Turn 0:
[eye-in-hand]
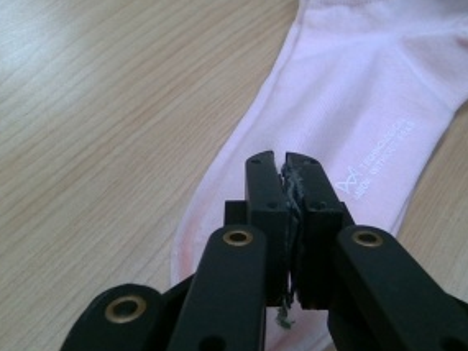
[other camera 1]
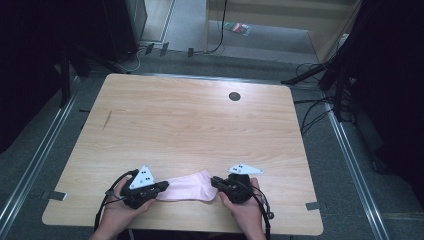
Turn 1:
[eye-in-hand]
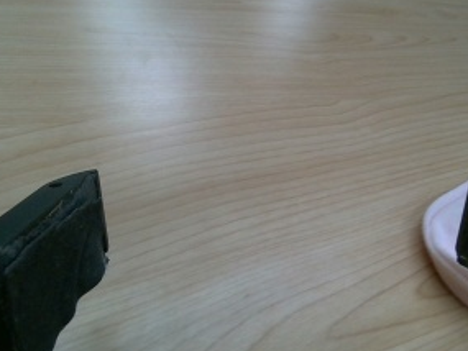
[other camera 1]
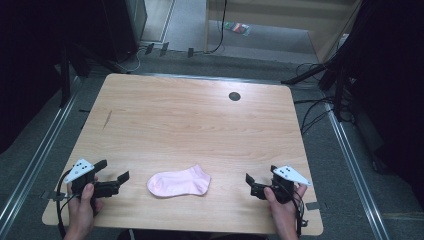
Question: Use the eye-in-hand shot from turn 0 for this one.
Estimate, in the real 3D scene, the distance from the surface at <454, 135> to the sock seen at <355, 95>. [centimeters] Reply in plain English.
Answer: 4.6 cm

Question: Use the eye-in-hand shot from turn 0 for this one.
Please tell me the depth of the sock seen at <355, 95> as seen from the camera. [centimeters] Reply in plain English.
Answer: Around 15.4 cm.

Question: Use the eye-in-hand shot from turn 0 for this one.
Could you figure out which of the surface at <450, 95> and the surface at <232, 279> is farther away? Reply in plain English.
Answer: The surface at <450, 95> lies farther out.

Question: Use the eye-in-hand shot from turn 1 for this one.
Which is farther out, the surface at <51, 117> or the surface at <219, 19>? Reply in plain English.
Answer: That's the surface at <219, 19>.

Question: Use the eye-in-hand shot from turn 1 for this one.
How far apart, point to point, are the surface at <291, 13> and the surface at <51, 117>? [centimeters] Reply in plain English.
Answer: Roughly 24.8 cm in a straight line.

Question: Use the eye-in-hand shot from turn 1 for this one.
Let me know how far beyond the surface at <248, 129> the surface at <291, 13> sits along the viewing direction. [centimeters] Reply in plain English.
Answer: Close to 13.4 cm.

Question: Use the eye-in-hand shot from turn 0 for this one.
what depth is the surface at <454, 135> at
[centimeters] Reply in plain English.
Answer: Around 15.2 cm.

